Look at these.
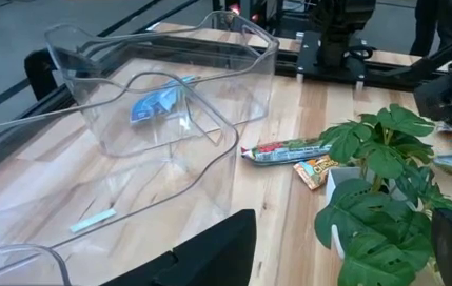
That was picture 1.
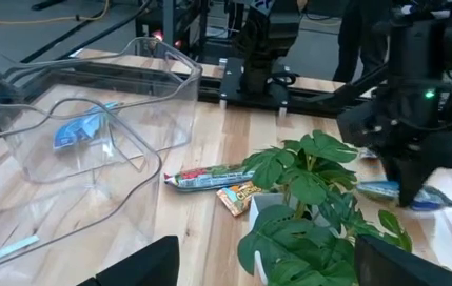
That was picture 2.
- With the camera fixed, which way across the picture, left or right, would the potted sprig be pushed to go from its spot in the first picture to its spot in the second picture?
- left
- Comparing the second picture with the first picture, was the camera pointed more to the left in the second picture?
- no
